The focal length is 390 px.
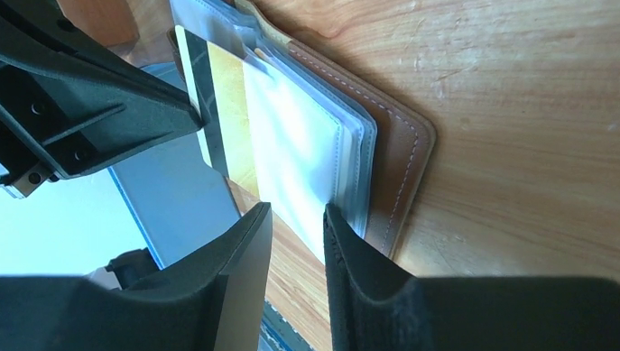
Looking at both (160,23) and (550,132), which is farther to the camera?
(160,23)

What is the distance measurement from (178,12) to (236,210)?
188 mm

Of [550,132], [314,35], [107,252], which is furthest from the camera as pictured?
[107,252]

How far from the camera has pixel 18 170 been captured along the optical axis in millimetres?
192

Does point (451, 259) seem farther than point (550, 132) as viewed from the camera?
Yes

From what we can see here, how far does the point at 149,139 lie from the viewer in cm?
19.3

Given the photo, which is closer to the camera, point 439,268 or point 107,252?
point 439,268

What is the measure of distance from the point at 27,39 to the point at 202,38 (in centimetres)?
8.3

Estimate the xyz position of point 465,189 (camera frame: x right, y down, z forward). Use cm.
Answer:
(4.1, 0.3, 10.2)

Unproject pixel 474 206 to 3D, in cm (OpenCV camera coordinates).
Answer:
(4.3, 0.8, 10.2)

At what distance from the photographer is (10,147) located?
190mm

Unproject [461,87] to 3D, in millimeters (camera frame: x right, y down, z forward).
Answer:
(35, -20, 88)

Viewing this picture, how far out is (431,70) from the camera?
93 millimetres

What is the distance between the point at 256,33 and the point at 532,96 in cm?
9.8

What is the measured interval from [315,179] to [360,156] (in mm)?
31

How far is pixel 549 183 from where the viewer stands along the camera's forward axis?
8.1 cm

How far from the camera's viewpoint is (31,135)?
18.5 centimetres

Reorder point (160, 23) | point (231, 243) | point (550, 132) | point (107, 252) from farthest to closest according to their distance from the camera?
point (107, 252)
point (160, 23)
point (231, 243)
point (550, 132)

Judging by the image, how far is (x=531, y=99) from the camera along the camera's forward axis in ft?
0.25

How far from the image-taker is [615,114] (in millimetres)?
65

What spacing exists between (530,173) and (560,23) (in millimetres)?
32

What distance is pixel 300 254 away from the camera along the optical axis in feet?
0.81

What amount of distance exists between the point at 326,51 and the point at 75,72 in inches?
4.79
